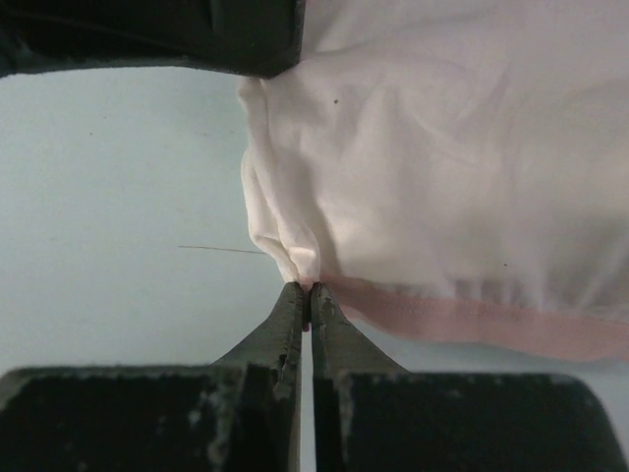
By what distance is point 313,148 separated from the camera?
13.7 centimetres

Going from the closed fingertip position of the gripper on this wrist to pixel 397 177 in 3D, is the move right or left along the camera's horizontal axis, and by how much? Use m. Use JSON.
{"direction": "right", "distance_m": 0.028}

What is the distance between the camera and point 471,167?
0.135 meters

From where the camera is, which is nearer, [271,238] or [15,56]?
[15,56]

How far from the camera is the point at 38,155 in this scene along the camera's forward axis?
14.9 centimetres

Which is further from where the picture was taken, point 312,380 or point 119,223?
point 119,223

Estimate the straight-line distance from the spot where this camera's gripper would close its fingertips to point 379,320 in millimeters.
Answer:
29

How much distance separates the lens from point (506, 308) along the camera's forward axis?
5.91 inches

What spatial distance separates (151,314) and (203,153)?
0.067 meters

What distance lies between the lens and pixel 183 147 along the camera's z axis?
5.71 inches

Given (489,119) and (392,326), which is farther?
(392,326)

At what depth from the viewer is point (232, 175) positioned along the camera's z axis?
5.79 inches

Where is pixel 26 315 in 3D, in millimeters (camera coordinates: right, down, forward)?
(-116, 32, 168)

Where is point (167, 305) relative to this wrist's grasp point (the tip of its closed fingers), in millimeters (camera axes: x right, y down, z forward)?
(-56, 9, 14)

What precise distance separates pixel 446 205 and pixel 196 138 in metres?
0.087

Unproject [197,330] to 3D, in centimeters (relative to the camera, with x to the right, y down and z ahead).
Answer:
(-4.6, 3.7, 16.6)

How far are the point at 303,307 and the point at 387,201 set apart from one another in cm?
4.6

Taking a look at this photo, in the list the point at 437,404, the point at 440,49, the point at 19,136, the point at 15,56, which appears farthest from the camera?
the point at 19,136

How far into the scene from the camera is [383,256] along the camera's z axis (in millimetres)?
145

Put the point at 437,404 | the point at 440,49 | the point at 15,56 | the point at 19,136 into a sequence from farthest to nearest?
the point at 19,136 → the point at 440,49 → the point at 15,56 → the point at 437,404

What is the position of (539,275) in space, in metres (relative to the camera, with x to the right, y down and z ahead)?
(0.077, 0.014, 0.145)

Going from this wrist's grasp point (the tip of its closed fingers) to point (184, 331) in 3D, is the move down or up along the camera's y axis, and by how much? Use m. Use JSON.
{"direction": "down", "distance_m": 0.020}

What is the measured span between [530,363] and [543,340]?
0.042ft

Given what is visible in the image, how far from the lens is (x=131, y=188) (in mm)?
150

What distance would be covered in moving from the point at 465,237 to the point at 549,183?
31mm

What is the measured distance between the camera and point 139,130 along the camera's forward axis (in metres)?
0.144

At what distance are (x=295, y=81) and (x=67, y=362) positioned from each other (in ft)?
0.479
